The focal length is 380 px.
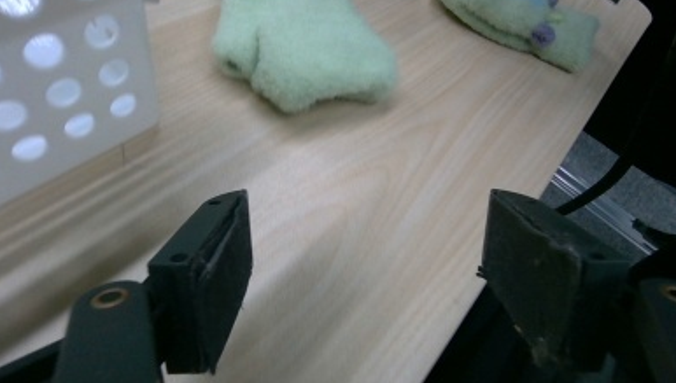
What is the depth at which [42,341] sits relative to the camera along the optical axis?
4.29 inches

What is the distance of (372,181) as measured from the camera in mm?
167

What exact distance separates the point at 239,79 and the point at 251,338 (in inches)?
4.53

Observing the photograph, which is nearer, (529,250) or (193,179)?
(529,250)

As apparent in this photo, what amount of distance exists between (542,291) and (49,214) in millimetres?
147

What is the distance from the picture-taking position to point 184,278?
6.5cm

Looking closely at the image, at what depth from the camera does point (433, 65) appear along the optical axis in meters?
0.22

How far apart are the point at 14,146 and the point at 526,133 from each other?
22.2 cm

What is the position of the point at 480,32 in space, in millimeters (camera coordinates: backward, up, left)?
(-245, 104, -93)

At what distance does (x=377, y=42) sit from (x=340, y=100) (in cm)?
3.3

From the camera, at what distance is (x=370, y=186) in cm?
16.5

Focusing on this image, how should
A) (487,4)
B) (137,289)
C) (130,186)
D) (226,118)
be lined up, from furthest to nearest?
(487,4) → (226,118) → (130,186) → (137,289)

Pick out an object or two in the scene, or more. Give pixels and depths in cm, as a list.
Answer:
- pale green fuzzy mitten (307,37): 16.8 cm
- white perforated basket (48,90): 10.4 cm

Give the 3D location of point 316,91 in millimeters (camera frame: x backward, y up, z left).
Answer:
(-162, 43, 9)

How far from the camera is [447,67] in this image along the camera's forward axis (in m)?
0.22

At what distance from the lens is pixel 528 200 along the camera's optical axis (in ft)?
0.30

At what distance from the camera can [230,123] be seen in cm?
16.4
